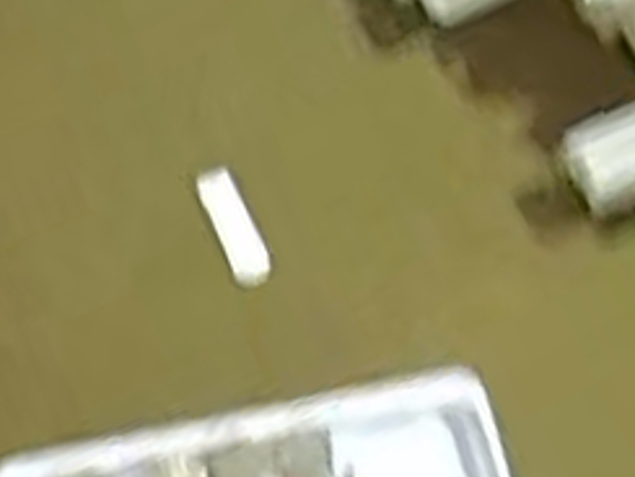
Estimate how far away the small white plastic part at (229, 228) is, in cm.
38.2
